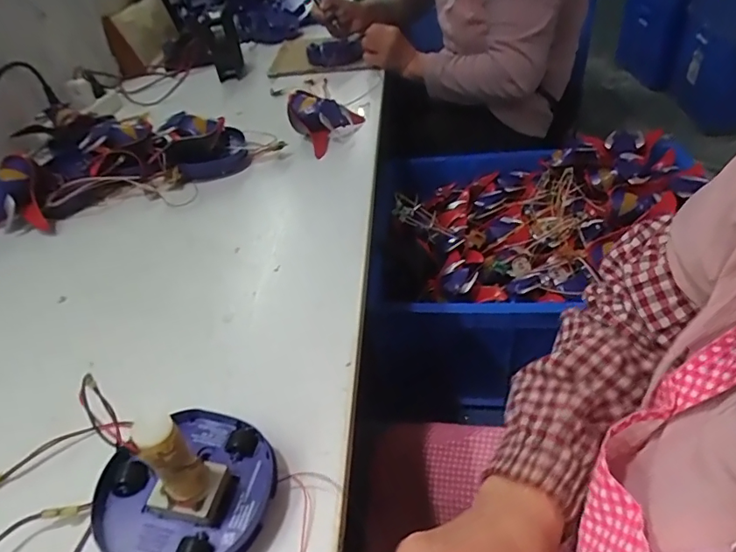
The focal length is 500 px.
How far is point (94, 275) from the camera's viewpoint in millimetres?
534

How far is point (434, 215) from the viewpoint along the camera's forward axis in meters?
0.81

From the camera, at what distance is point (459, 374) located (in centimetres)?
78.4

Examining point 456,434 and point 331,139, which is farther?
point 331,139

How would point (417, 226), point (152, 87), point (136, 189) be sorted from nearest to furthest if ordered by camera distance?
point (136, 189), point (417, 226), point (152, 87)

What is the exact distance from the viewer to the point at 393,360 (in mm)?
771

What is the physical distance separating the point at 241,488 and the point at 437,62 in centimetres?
84.4

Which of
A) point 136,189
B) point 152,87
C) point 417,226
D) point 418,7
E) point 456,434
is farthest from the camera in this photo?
point 418,7

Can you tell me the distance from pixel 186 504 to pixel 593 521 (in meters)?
0.23

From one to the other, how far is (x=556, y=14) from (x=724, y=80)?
1437mm

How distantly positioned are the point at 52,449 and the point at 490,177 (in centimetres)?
78.5

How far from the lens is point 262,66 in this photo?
3.472 ft

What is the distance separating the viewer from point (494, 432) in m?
0.53

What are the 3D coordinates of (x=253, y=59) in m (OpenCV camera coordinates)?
(-0.243, -0.458, 1.054)

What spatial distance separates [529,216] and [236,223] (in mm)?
479

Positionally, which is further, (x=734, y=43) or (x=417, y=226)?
(x=734, y=43)

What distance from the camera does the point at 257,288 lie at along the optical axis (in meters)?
0.51

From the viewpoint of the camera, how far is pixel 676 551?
20.4cm

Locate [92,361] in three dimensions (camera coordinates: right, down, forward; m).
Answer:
(-0.247, 0.077, 0.446)

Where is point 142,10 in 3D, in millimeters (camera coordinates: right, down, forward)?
(-468, -551, 1031)

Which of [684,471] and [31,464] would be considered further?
[31,464]

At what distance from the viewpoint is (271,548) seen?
31.2cm

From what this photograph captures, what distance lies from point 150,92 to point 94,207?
1.361 ft
